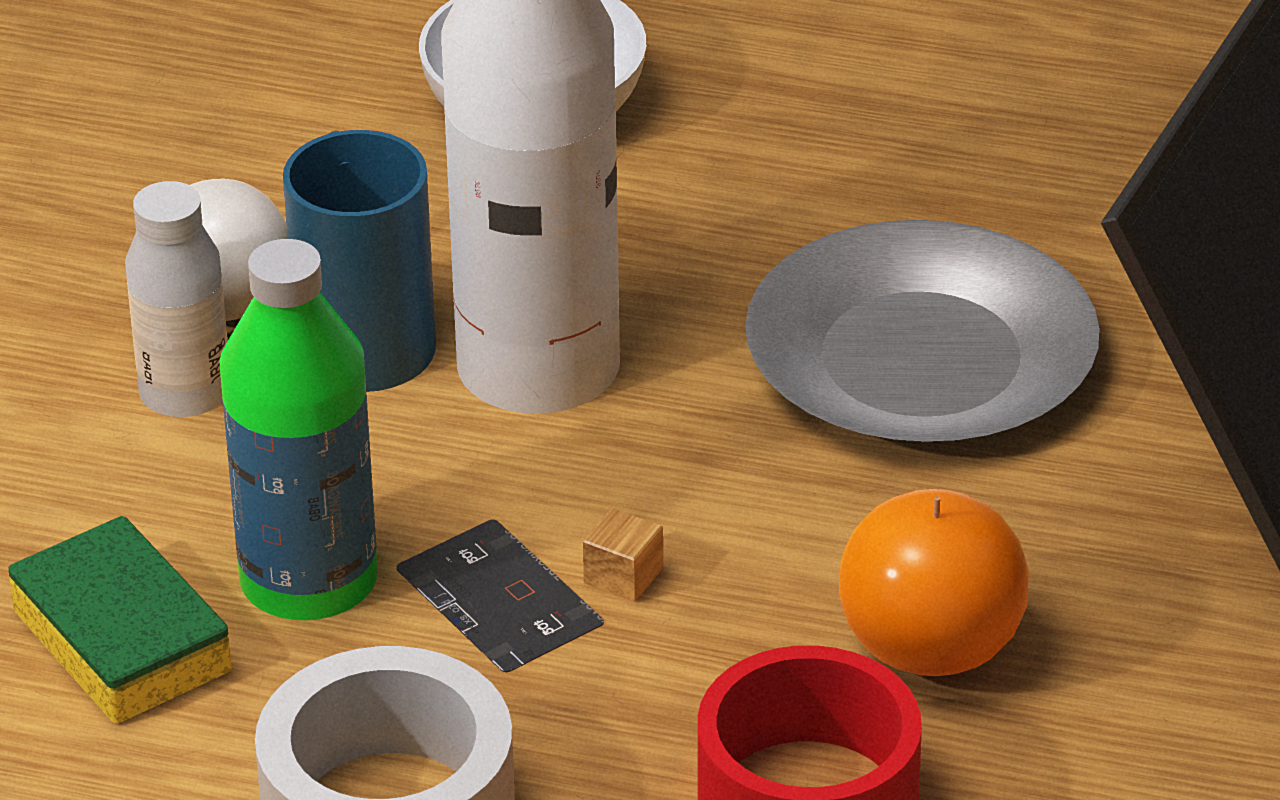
How far from the camera would you say the mug near (369, 243) is (m)? Roughly is fine.
Answer:
2.0 m.
how far away is the bottle near (298, 443) from the camera in this shot
(in m) Roughly is fine.
Answer:
1.9 m.
What's the depth of point (841, 692) in this frame (m)? Roughly is fine.
Answer:
1.9 m.
What's the distance from my viewpoint to the block near (623, 554) (m)? Roughly is fine.
Answer:
2.0 m.
